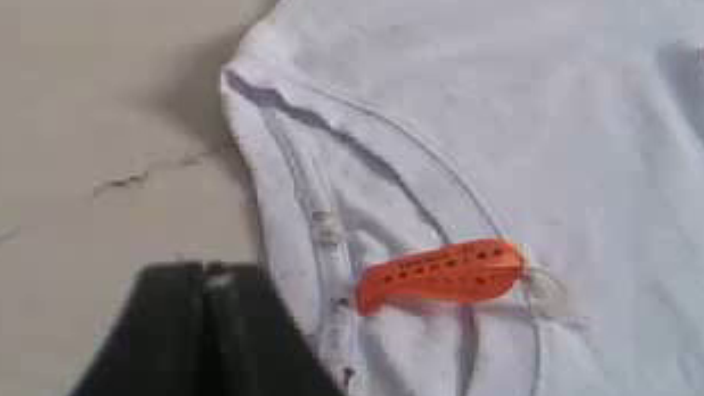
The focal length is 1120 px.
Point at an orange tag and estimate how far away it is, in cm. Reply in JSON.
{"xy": [479, 269], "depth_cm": 33.1}
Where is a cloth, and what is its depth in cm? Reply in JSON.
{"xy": [579, 46], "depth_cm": 46.7}
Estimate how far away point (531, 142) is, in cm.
41.3
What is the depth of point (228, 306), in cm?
10.3
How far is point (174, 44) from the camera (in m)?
0.452
